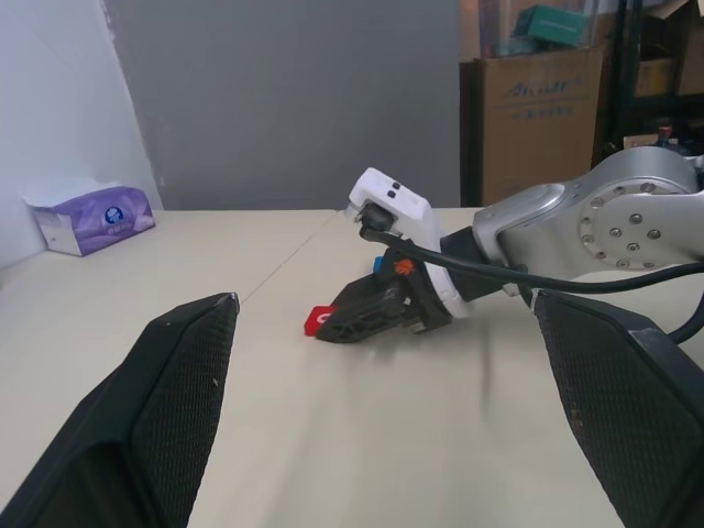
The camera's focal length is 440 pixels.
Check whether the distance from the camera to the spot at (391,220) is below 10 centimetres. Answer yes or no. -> no
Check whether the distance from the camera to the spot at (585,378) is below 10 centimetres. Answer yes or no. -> yes
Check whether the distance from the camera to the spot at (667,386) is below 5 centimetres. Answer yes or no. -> no
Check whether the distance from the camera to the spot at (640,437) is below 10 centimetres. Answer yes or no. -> yes
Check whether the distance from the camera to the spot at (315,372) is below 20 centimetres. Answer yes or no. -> no
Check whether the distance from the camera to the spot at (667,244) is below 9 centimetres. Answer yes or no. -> no
